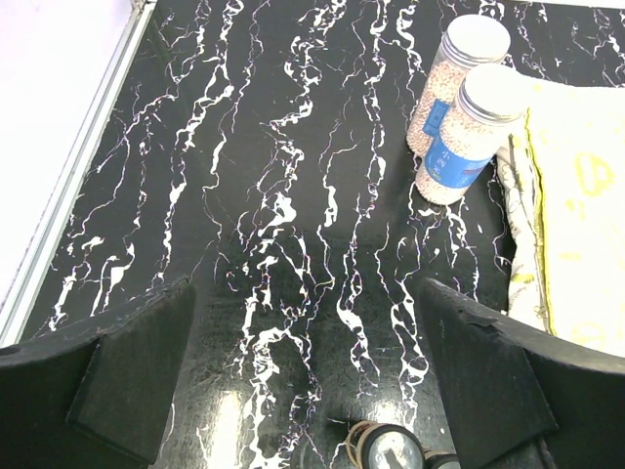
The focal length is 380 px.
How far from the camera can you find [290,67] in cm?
51.9

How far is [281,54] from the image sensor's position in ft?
1.739

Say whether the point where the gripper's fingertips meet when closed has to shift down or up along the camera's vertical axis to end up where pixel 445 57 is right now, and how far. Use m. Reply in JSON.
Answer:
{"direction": "up", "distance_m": 0.187}

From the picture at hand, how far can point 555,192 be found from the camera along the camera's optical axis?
398 millimetres

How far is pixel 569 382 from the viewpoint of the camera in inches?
2.58

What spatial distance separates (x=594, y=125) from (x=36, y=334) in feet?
2.180

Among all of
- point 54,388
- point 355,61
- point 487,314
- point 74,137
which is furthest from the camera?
point 355,61

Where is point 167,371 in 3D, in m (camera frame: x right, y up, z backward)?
(-0.046, -0.042, -0.119)

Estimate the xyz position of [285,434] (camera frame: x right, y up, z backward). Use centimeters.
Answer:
(-2.5, -17.4, -33.7)

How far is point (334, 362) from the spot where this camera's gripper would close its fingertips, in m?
0.237

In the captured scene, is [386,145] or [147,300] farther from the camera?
[386,145]

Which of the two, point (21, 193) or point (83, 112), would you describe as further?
point (83, 112)

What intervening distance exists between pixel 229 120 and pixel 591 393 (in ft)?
1.564

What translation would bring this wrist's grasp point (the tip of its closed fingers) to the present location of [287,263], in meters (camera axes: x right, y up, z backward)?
(-0.026, -0.007, -0.253)

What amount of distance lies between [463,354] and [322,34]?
0.549 m

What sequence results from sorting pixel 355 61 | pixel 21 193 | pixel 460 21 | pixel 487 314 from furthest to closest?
pixel 355 61 → pixel 21 193 → pixel 460 21 → pixel 487 314

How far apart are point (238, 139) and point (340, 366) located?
0.953 ft

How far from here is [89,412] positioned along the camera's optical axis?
7.7 cm

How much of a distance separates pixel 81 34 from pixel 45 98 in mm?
115

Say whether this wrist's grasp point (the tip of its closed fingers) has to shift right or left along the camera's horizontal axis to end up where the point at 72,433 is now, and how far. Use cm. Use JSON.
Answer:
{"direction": "left", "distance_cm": 4.4}

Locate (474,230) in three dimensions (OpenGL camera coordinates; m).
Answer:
(0.179, 0.009, -0.425)

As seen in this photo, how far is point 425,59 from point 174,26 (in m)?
0.364

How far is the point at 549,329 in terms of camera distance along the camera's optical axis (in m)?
0.347

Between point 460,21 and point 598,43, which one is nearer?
point 460,21

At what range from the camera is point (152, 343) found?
0.356 ft

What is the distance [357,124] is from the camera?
1.580ft

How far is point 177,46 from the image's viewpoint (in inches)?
20.91
